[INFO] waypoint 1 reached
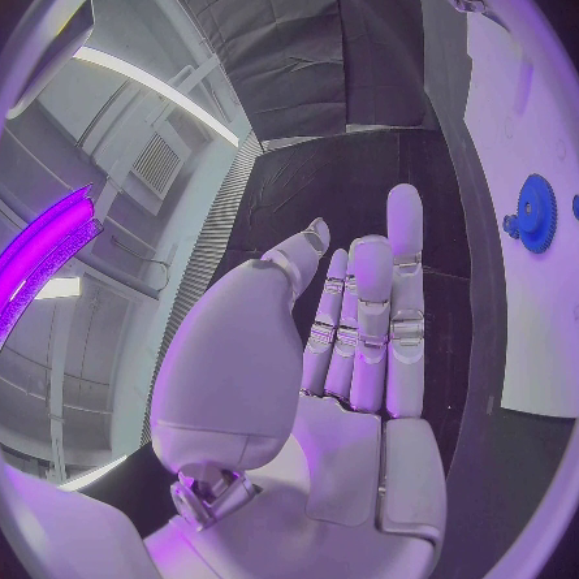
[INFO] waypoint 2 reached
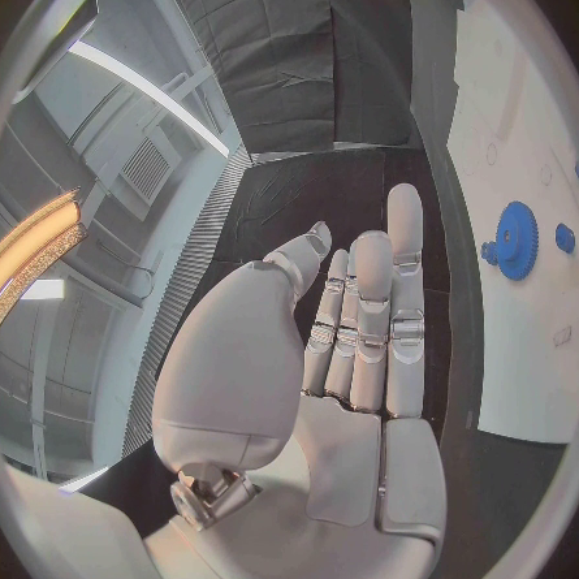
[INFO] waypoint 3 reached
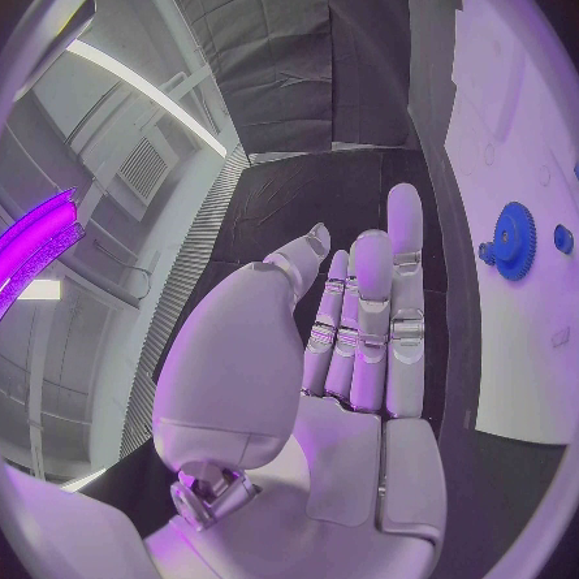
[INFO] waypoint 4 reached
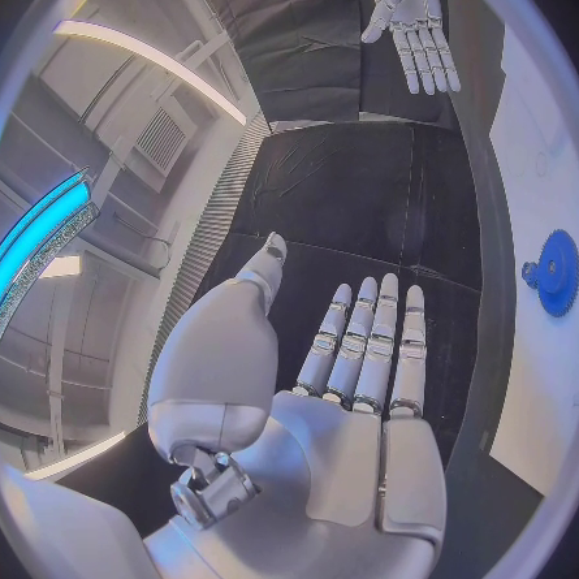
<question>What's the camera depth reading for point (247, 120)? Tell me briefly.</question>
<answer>I'd say 69.9 inches.</answer>
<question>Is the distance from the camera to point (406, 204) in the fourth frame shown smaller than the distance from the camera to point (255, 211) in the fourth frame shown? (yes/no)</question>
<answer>Yes</answer>
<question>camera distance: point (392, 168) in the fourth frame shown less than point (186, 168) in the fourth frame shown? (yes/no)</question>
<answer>Yes</answer>
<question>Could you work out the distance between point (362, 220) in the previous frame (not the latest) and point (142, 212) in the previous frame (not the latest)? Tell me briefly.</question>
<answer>Straight line: 89.4 inches.</answer>
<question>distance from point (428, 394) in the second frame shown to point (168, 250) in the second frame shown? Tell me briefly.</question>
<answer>~85.7 inches</answer>
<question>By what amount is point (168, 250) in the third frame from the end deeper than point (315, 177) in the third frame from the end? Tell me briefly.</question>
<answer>Approximately 19.2 inches.</answer>
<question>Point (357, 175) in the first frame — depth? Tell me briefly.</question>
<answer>Its depth is about 34.8 inches.</answer>
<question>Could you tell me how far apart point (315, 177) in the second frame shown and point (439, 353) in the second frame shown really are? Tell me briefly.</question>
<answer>Around 41.2 inches.</answer>
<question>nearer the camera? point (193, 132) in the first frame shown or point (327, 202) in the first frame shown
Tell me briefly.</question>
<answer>Should be point (327, 202) in the first frame shown.</answer>
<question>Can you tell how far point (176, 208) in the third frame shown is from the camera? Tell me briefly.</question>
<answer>I'd estimate 67.2 inches.</answer>
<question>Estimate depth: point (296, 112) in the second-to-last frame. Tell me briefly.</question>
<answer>The camera is 34.9 inches from point (296, 112) in the second-to-last frame.</answer>
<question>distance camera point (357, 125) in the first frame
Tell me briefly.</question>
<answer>36.2 inches or so.</answer>
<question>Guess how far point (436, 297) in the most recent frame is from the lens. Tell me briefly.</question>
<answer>The camera is 23.5 inches from point (436, 297) in the most recent frame.</answer>
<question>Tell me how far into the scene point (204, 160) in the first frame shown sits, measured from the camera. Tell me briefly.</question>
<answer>Looks like 77.3 inches.</answer>
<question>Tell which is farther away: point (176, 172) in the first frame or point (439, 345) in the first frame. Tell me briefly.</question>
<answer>It's point (176, 172) in the first frame.</answer>
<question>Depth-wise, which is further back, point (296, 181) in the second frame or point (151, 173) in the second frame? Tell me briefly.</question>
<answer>Point (151, 173) in the second frame is deeper.</answer>
